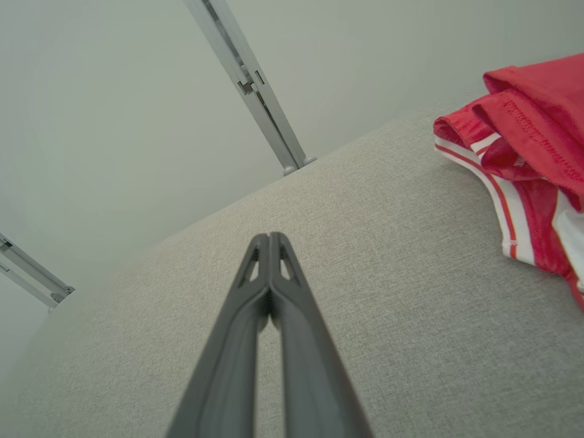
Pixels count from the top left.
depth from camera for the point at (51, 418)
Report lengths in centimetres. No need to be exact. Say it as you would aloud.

Thirty-two centimetres.

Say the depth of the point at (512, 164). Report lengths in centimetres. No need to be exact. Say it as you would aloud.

Twenty-four centimetres.

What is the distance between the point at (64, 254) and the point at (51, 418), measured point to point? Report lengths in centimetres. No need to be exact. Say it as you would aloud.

Eighty-eight centimetres.

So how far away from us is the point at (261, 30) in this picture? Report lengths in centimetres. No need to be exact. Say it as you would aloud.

Sixty-nine centimetres.

